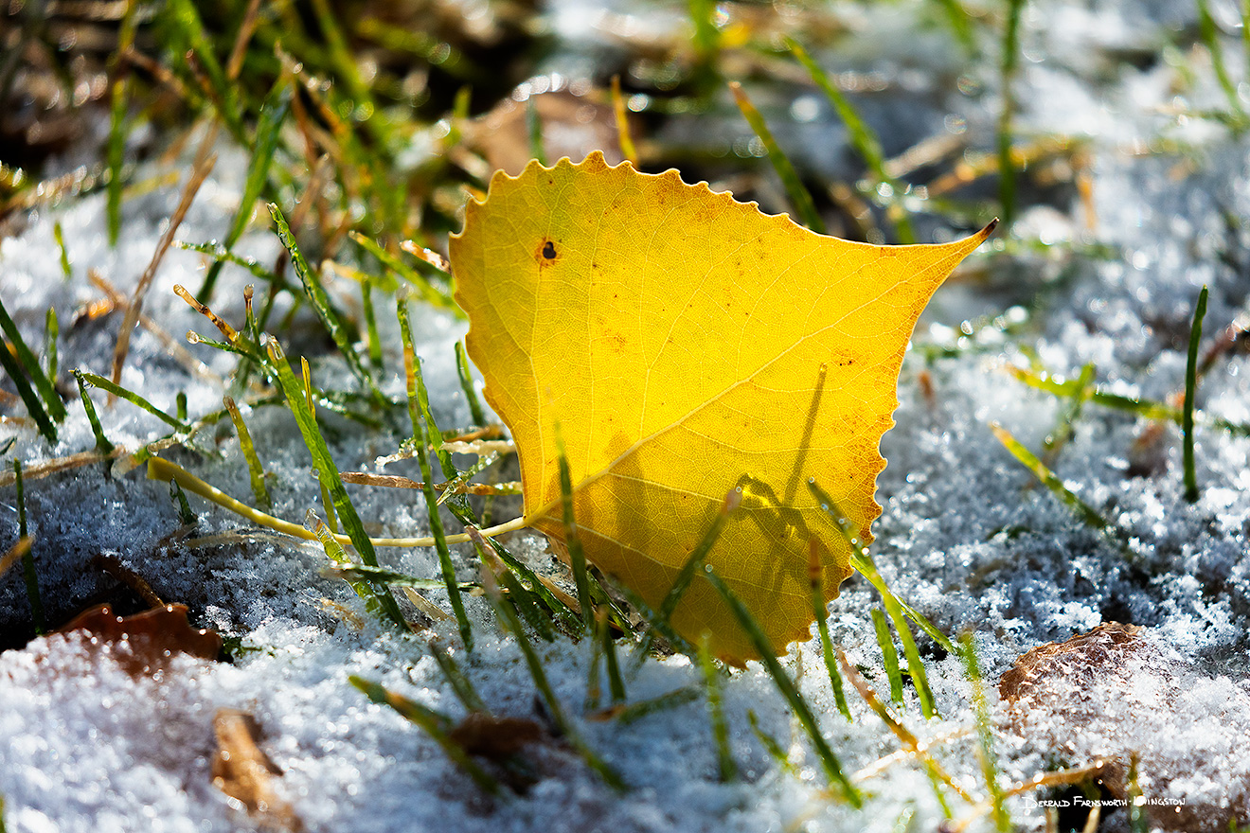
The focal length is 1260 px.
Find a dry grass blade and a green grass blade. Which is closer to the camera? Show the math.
Dry grass blade: pixel (161, 247), depth ≈ 16.4 cm
Green grass blade: pixel (433, 497), depth ≈ 13.5 cm
Depths: 13.5 < 16.4
Closer to the camera: green grass blade
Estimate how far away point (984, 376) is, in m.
0.182
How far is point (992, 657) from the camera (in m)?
0.142
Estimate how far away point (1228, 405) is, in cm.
17.4
